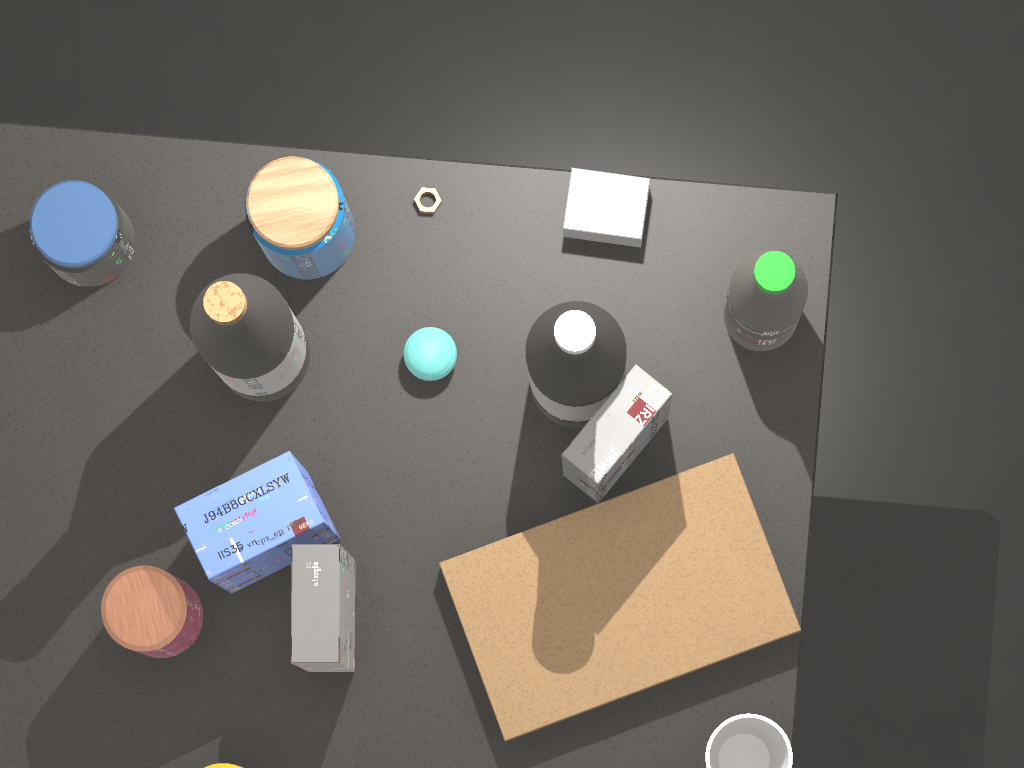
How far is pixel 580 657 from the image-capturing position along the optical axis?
280.8 centimetres

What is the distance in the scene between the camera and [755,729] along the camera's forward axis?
2793 millimetres

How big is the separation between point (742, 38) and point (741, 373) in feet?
3.09

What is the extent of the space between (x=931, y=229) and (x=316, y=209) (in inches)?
44.70

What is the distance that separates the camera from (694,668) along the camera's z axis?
2.81m

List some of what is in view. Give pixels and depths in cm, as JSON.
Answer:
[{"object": "box", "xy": [606, 207], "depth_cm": 284.0}]

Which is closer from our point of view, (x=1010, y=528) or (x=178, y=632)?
(x=178, y=632)

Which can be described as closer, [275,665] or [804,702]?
[275,665]

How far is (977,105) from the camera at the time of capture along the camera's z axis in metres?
3.72

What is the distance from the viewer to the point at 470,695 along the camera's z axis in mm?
2839

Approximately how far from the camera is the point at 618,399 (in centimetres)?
269.3

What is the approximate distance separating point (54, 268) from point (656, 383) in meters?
0.49

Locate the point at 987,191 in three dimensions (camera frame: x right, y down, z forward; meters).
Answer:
(0.493, -0.200, 3.710)

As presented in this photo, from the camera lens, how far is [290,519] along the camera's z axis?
8.814 feet

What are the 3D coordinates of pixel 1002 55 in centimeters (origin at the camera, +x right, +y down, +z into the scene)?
(51.1, -34.2, 372.7)

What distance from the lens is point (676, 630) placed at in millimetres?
2808

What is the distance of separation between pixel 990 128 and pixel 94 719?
51.87 inches
